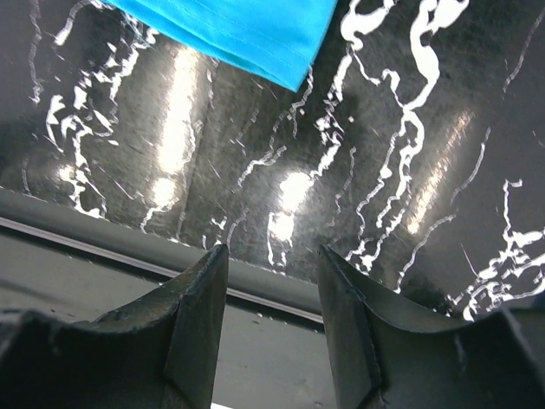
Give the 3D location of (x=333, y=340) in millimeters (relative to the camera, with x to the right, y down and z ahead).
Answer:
(20, 45, 111)

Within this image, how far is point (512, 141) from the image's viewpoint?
212mm

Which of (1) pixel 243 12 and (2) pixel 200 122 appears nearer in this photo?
(1) pixel 243 12

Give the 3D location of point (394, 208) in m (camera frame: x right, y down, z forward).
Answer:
(0.086, 0.003, 0.237)

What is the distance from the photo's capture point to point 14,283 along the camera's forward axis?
0.968 ft

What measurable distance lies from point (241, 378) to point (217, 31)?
28.2 centimetres

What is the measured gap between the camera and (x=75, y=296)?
0.964 feet

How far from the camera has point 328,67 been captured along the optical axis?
0.208m

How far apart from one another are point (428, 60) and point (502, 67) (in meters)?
0.043

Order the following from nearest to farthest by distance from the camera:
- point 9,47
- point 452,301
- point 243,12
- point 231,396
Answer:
point 243,12 < point 9,47 < point 452,301 < point 231,396

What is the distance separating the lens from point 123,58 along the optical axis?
0.218 m

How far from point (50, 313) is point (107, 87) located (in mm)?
211

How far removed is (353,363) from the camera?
0.268 feet

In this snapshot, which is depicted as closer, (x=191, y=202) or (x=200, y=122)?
(x=200, y=122)

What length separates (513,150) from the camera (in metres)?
0.214

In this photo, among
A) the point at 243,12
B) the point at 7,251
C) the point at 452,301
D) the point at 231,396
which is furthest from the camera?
the point at 231,396

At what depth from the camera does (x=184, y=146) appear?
9.29 inches

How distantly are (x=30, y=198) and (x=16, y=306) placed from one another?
0.110 metres

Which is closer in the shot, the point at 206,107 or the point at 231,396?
the point at 206,107

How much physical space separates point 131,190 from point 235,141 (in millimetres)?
89

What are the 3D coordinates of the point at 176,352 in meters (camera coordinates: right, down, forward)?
(-0.021, 0.033, 0.074)

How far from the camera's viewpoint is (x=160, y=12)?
0.190 meters
